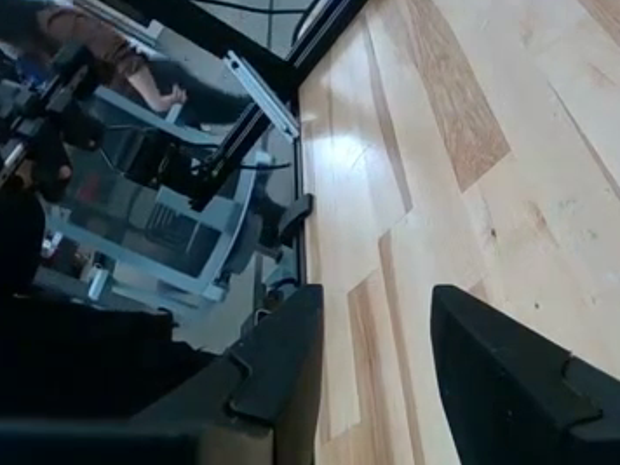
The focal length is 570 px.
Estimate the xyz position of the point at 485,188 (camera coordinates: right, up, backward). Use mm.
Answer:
(118, 30, -377)

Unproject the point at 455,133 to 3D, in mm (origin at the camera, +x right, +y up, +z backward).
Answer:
(113, 77, -432)

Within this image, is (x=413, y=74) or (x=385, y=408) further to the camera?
(x=413, y=74)

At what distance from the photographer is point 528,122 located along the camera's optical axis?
0.368 m

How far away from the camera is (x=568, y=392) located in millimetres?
64

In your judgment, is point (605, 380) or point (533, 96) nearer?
point (605, 380)

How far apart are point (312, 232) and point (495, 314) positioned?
482 mm

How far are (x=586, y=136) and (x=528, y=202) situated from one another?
50 millimetres

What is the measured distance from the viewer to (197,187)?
903mm

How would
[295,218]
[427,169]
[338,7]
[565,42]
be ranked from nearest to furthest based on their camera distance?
[565,42] → [427,169] → [295,218] → [338,7]

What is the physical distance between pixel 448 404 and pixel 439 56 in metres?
0.456

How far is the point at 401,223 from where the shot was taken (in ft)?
1.461

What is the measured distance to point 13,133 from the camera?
1.573 ft

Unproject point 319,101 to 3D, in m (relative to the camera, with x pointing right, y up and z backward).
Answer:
(0.012, 0.162, -0.696)

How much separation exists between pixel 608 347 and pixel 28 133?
0.456 metres

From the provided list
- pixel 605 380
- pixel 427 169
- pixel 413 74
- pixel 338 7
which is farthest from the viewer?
pixel 338 7

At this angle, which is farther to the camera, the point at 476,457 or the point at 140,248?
the point at 140,248

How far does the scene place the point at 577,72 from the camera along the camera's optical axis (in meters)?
0.347

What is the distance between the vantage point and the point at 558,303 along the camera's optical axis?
0.967 feet

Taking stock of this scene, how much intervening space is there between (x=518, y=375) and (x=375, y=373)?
0.341m

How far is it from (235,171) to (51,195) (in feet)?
1.337

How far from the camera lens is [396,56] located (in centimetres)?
57.1

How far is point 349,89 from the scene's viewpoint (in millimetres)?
638
